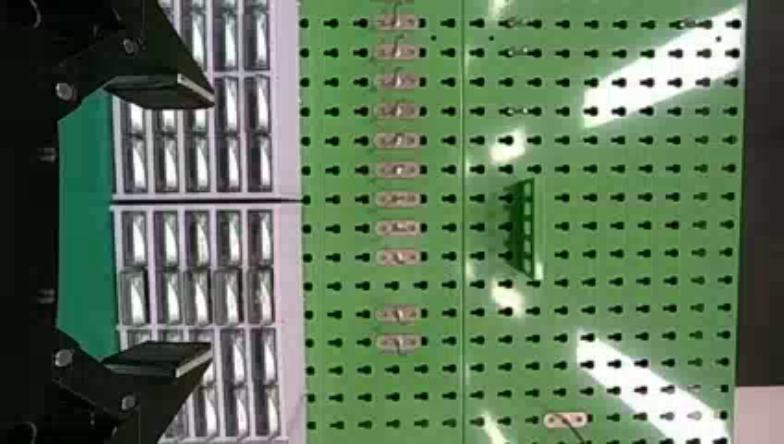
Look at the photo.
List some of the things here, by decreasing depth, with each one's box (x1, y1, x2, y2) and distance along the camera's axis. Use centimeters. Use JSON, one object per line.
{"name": "metal pegboard hook", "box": [385, 67, 403, 89], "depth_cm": 67.8}
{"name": "green metal pegboard", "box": [301, 0, 745, 444], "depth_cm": 66.5}

